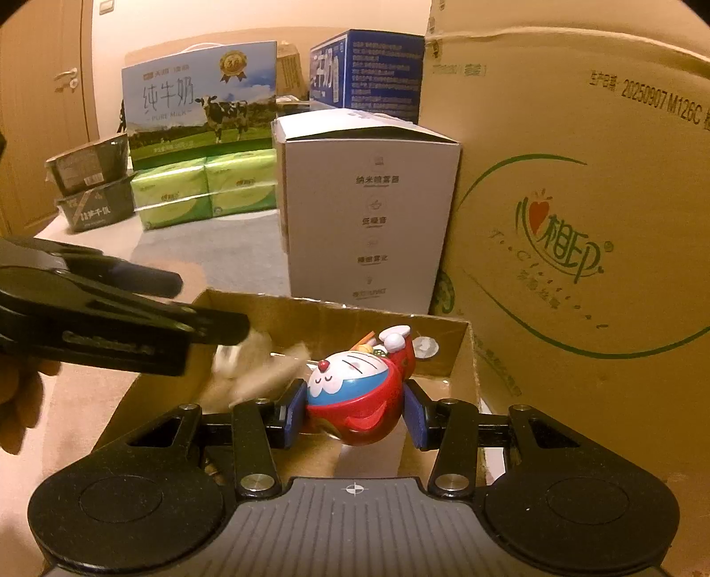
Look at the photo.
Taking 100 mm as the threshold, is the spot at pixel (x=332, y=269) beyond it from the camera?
yep
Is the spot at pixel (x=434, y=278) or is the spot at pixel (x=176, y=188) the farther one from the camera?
the spot at pixel (x=176, y=188)
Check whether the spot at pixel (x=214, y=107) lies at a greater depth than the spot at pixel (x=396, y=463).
yep
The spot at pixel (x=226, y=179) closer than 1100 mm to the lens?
yep
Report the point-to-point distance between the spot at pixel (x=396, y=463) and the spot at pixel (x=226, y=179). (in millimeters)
475 mm
